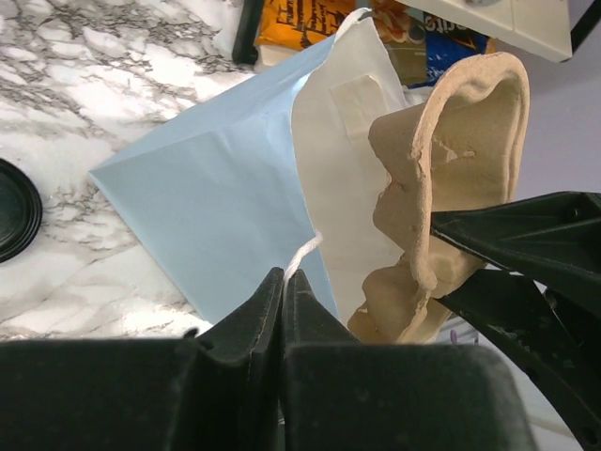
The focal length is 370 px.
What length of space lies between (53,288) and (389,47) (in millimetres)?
550

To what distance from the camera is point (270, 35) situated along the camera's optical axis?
17.37 inches

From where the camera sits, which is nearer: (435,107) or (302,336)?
(302,336)

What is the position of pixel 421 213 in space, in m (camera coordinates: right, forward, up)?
(0.047, 0.147, 0.007)

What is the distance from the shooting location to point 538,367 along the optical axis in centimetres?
18.4

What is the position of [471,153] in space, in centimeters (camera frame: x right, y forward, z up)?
(9.3, 20.2, 4.2)

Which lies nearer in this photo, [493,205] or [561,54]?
[493,205]

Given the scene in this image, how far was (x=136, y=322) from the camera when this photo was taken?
0.39 metres

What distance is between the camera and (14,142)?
1.069 feet

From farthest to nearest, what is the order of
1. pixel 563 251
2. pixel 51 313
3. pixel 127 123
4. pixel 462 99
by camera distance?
pixel 127 123 → pixel 51 313 → pixel 563 251 → pixel 462 99

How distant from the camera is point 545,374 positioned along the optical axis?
0.594ft

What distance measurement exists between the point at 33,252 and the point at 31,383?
378mm

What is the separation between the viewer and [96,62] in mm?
366

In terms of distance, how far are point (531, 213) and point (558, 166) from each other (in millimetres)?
661

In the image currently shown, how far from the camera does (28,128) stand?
13.08 inches

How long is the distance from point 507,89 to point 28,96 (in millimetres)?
387

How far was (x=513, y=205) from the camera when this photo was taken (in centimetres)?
19.3
